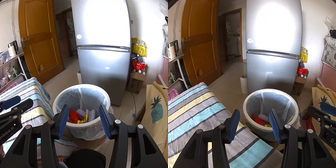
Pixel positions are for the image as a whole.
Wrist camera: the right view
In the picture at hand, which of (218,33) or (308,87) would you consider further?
(218,33)

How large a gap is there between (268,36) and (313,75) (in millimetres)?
967

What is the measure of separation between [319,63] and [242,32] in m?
2.265

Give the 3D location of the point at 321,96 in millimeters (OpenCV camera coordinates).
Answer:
(522, 84, 414)

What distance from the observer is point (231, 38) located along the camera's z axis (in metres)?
3.000

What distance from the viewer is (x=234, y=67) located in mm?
2209

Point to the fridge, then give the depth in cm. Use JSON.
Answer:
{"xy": [273, 42], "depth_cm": 56.5}

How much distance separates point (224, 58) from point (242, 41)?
0.988 meters

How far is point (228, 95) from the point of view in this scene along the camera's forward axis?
3.700 ft

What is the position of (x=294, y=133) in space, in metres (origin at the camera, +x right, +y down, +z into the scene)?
(0.041, 0.046, 0.057)

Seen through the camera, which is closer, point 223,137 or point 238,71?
point 223,137

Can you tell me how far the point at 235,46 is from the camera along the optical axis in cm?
343.7

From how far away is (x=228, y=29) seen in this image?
2734 mm

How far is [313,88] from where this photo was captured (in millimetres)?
556

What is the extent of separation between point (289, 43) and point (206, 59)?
1.328 m

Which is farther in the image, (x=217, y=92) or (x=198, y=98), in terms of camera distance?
(x=217, y=92)

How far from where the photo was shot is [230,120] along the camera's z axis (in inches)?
3.38

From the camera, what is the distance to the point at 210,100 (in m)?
0.297
